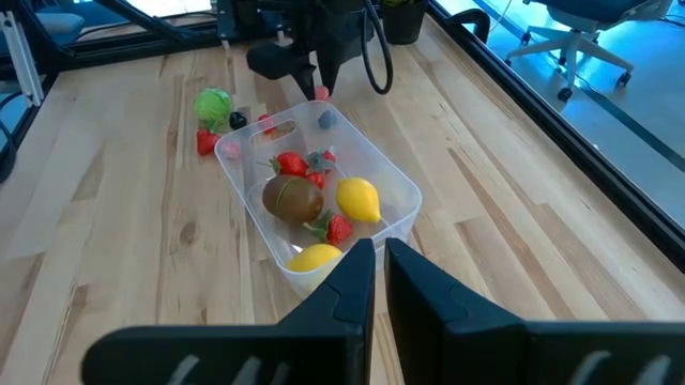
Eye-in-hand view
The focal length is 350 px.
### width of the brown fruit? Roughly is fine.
0.06 m.

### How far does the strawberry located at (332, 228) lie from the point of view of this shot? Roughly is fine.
0.34 m.

